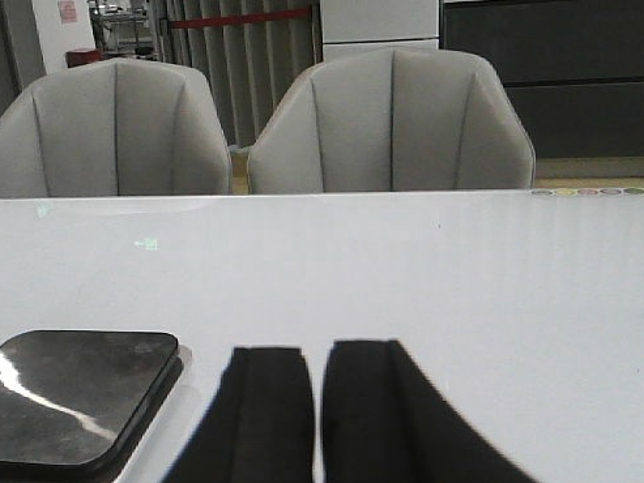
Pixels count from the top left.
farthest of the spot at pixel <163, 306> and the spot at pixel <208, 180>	The spot at pixel <208, 180>
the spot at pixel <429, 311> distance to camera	0.574 metres
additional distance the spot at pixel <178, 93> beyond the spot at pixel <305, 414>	1.091 metres
